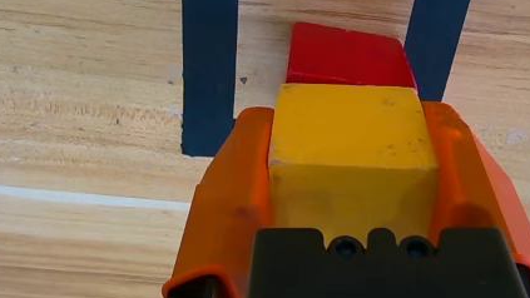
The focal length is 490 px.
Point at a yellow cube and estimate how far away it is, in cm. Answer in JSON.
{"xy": [352, 164], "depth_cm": 11.5}
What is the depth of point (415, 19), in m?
0.179
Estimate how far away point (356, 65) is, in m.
0.157
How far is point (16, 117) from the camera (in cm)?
19.6
